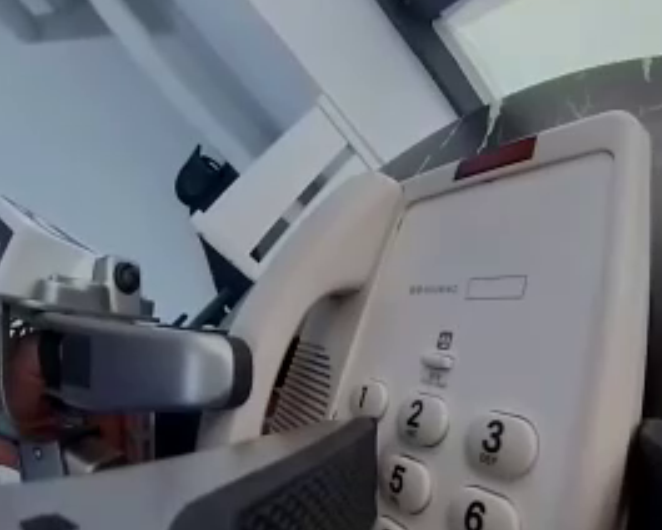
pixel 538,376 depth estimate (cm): 7.6
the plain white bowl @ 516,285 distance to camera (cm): No plain white bowl in view.
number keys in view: Yep.
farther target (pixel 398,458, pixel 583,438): pixel 398,458
